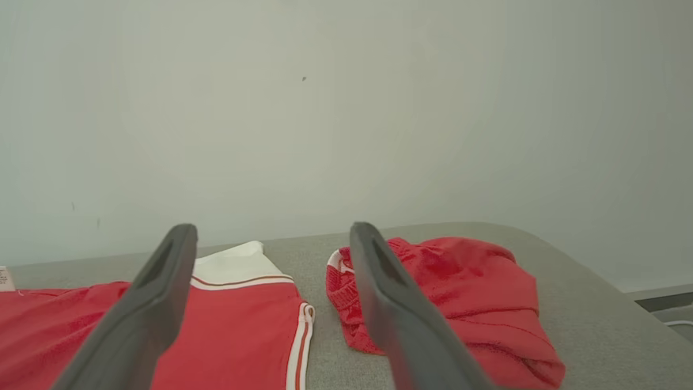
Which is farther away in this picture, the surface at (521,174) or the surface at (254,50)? The surface at (521,174).
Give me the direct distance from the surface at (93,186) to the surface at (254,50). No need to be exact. 33 centimetres.
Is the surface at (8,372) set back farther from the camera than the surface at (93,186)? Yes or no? No.
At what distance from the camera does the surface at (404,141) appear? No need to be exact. 62 centimetres.
